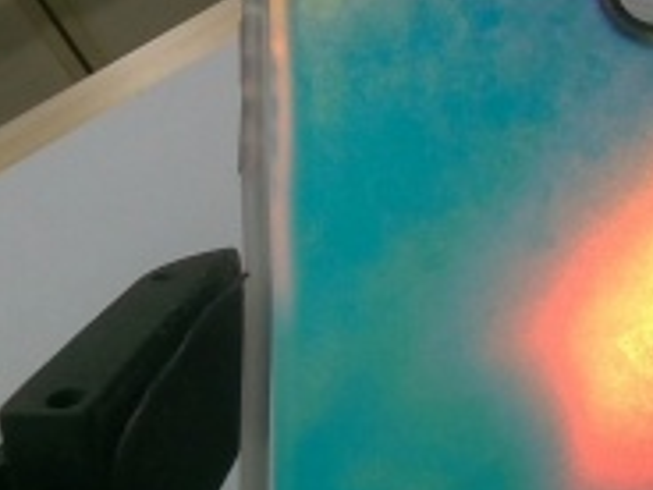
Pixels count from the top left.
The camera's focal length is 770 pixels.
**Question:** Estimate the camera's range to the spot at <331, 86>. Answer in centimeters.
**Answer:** Roughly 10.1 cm.

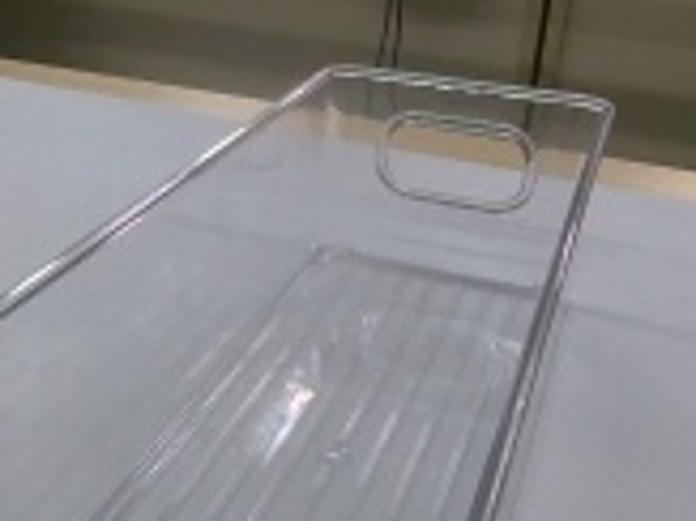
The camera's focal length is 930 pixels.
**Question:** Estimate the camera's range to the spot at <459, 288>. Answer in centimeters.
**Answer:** Roughly 34.6 cm.

